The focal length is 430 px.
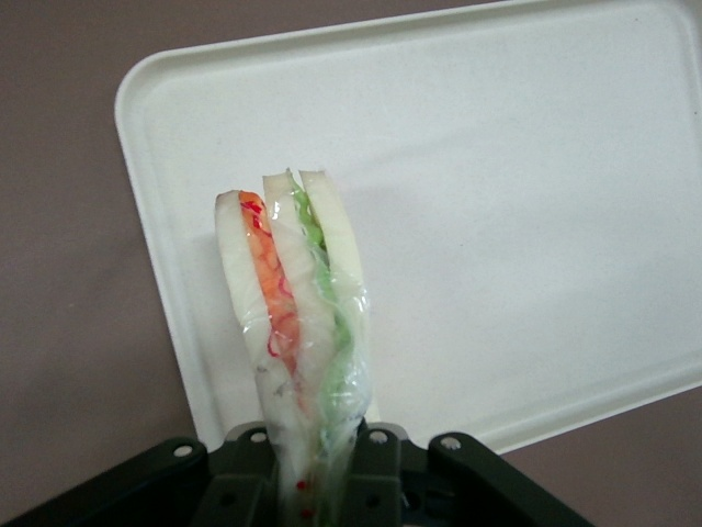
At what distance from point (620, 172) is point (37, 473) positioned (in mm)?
390

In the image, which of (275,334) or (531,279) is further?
(531,279)

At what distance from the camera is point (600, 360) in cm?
28.1

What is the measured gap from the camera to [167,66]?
230mm

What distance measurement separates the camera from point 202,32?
237mm

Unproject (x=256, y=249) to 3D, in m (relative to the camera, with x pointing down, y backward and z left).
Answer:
(-0.007, -0.143, 0.033)

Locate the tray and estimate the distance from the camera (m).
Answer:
(527, 198), 0.271 m

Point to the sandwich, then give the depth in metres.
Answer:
[295, 318], 0.135 metres

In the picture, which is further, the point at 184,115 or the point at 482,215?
the point at 482,215

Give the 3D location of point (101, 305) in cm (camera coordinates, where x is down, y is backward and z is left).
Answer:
(2.0, -22.9, 13.7)

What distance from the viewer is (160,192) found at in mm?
231

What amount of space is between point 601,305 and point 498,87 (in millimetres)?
158

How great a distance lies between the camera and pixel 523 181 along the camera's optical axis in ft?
0.886

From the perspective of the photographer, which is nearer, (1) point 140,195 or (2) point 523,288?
(1) point 140,195

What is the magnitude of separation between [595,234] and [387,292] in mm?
146

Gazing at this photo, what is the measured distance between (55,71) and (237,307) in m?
0.188

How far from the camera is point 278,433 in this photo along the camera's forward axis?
0.409ft

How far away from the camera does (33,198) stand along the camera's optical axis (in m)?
0.222

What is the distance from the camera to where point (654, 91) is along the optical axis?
287 millimetres
